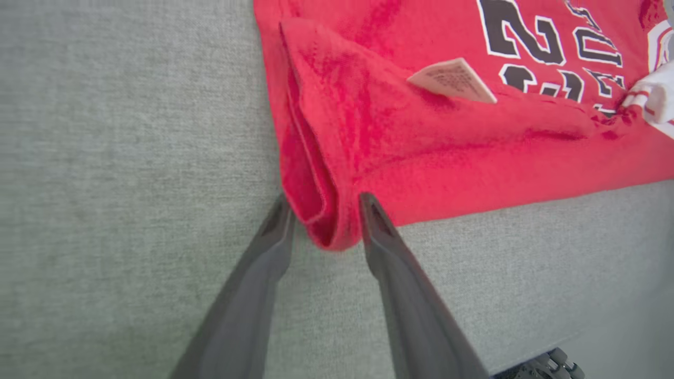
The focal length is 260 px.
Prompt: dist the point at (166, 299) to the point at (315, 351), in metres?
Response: It comes to 0.065 m.

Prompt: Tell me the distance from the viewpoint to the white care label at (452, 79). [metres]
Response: I'd say 0.111 m.

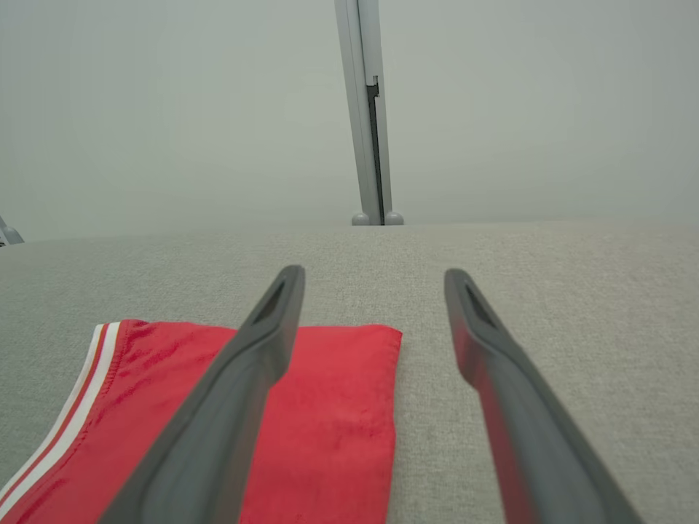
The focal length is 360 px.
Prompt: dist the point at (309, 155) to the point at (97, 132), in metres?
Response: It comes to 0.462 m.

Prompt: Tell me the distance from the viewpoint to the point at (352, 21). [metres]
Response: I'd say 0.563 m.

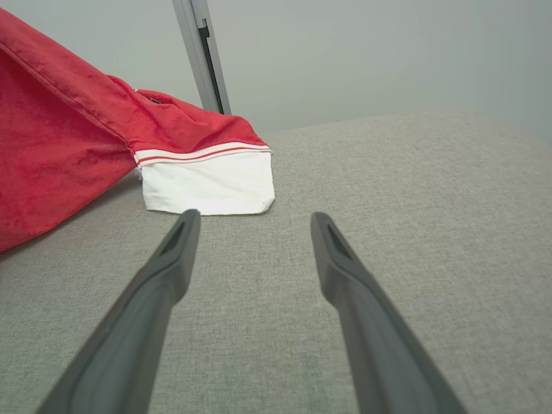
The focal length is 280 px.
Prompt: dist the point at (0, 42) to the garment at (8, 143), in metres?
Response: It comes to 0.089 m.

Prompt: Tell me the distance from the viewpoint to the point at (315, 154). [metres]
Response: I'd say 0.333 m.

